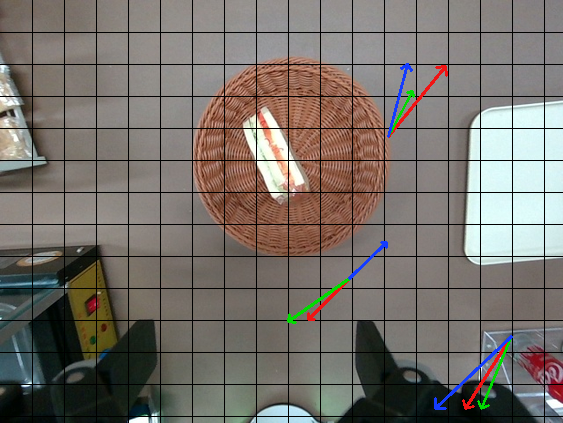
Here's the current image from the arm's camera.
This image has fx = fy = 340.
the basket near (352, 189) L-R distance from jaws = right: 0.125 m
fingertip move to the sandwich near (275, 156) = right: 0.003 m, then up: 0.082 m, then forward: 0.318 m
